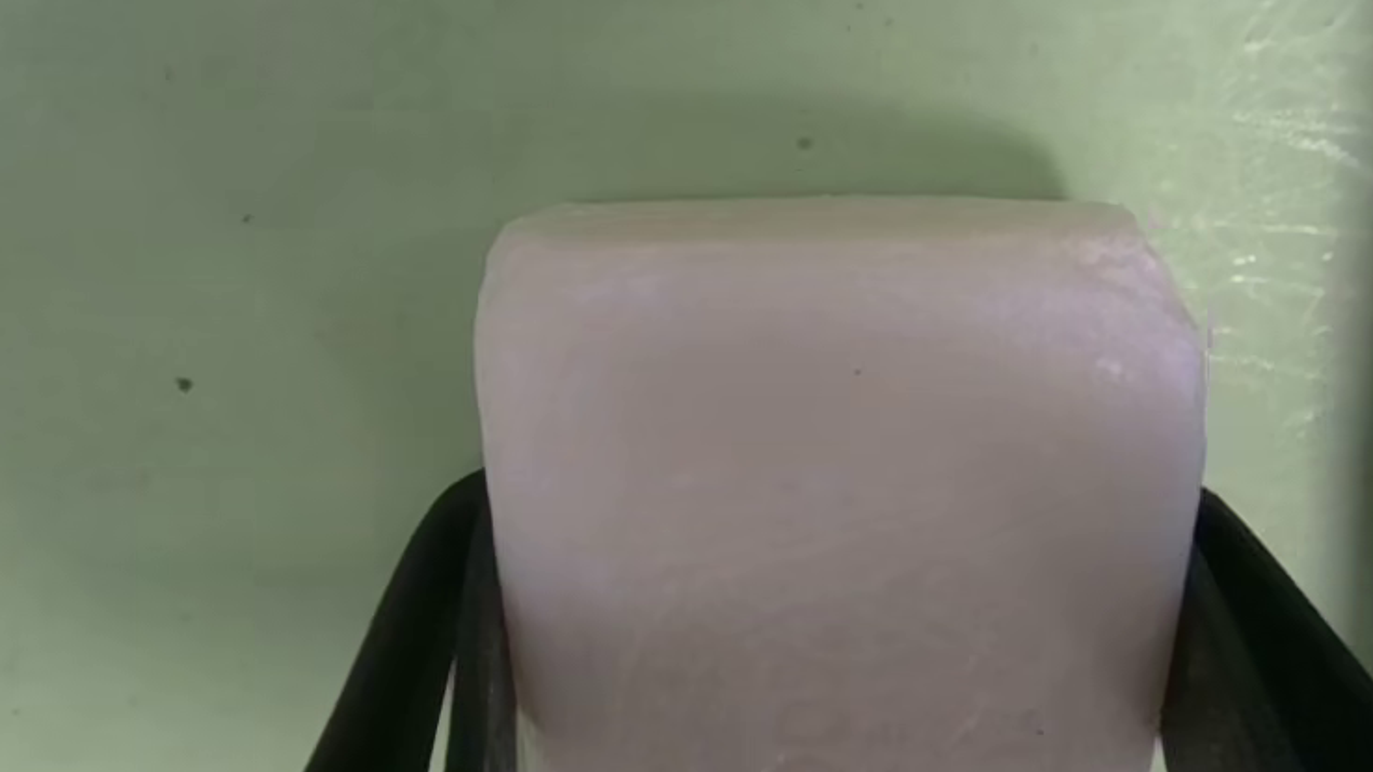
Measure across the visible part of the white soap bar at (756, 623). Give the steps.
Physical size ≈ 6.0 cm
Edge pixels: (508, 623), (1174, 623)
Apparent size = 1174 - 508 = 666 px
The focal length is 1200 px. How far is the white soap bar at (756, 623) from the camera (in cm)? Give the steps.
Depth = focal length * physical size / apparent size = 1200 * 6.0 / 666 = 10.8 cm
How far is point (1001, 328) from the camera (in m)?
0.09
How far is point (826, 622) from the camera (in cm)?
10.4
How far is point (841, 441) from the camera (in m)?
0.10
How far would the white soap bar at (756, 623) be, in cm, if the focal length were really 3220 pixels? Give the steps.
Depth = focal length * physical size / apparent size = 3220 * 6.0 / 666 = 29.0 cm
